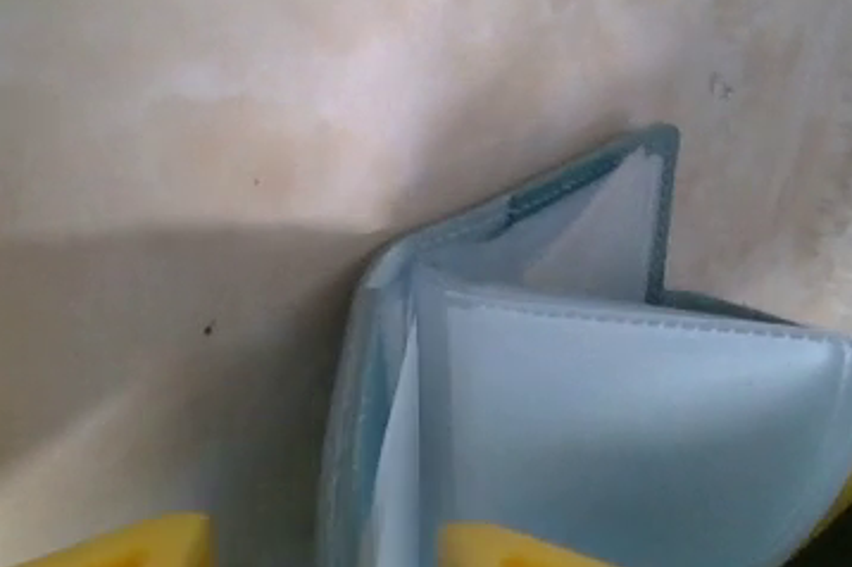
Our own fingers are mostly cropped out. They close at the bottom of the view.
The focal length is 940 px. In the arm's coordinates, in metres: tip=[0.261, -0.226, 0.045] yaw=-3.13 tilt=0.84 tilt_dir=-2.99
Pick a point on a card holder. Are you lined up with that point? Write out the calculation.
Card holder: pixel (619, 406)
Going straight down, the gripper lands at: (128, 441)
Error right in the image: about 0.064 m
Error up in the image: about -0.009 m (measured in the arm's xy plane; from this camera angle, the point appears above the landing spot)
Image right, in the arm's axes = (cos(yaw), sin(yaw)) = (cos(-3.13), sin(-3.13)) = (-1.000, -0.012)
Image up, in the arm's axes = (-sin(yaw), cos(yaw)) = (0.012, -1.000)
Move = error right * image right + error up * image up = 0.064 * (-1.000, -0.012) + (-0.009) * (0.012, -1.000) = (-0.064, 0.008) m
Goal = tip + move = (0.261, -0.226) + (-0.064, 0.008) = (0.197, -0.218) m
Length of the move = sqrt((-0.064)^2 + 0.008^2) = 0.064 m
Lined up (within 0.02 m)? 0.064 >= 0.02, so no
